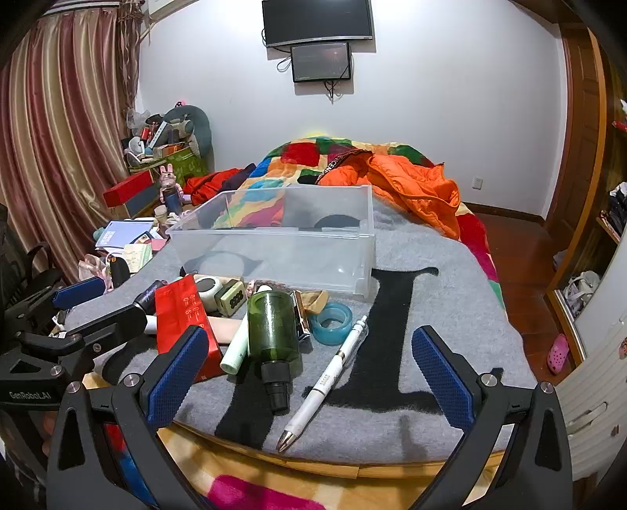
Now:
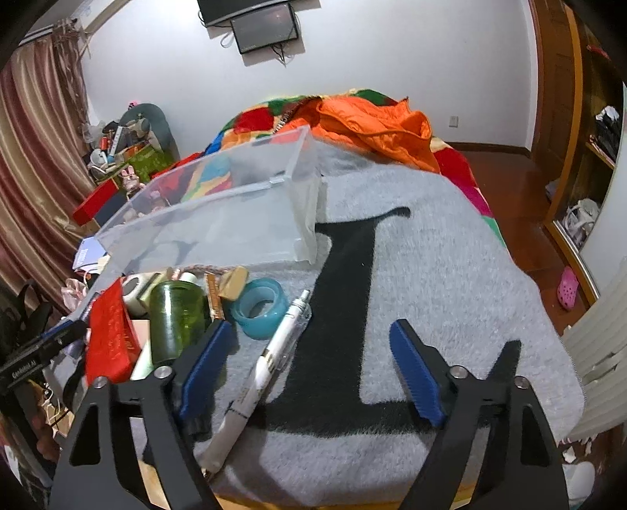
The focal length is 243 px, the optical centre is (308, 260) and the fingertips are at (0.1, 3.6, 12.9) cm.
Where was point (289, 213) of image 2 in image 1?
[357, 259]
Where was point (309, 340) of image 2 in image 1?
[365, 349]
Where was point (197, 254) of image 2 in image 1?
[265, 271]
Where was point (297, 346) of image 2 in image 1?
[357, 353]
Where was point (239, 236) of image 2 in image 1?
[307, 266]
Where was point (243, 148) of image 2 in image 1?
[303, 186]
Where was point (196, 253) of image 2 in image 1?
[264, 270]
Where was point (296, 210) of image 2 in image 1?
[368, 257]
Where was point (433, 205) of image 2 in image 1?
[455, 269]
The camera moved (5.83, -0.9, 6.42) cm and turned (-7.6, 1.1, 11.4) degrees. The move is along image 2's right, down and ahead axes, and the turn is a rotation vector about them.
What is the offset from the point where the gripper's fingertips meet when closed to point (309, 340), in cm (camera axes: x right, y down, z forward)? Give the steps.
In image 1: (365, 349)
Lens distortion: too large to triangulate
Depth ≈ 14.5 cm
Right of the camera = (x - centre x) · depth / focal length = (309 - 308) · 14.5 / 243 = 0.1 cm
Down from the camera = (y - centre y) · depth / focal length = (340 - 260) · 14.5 / 243 = 4.8 cm
Offset = (right, down, depth) - fingertips = (0.1, 4.8, 14.5) - (0.1, 3.6, 12.9) = (0.0, 1.2, 1.6) cm
Between the fingers? maybe
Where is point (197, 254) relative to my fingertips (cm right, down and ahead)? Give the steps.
In image 1: (265, 271)
Lens distortion: too large to triangulate
Depth ≈ 20.7 cm
Right of the camera ≈ -10.2 cm
Down from the camera ≈ -0.6 cm
Offset = (right, down, depth) - fingertips = (-10.2, -0.6, 20.7) - (0.1, 3.6, 12.9) = (-10.3, -4.2, 7.8) cm
Between the fingers? no
